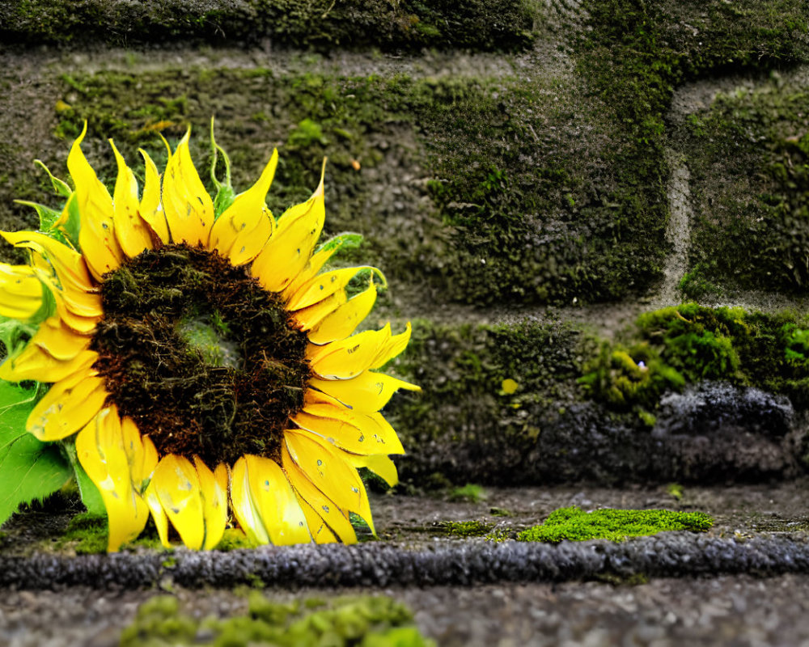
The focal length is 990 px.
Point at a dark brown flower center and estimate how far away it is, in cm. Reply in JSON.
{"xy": [201, 355], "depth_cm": 44.1}
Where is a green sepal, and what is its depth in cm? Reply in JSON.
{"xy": [224, 186], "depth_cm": 48.5}
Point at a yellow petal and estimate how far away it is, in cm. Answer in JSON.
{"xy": [93, 214], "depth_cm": 42.3}
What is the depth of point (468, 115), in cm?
56.8
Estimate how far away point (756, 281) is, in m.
0.567
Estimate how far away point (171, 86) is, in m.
0.550
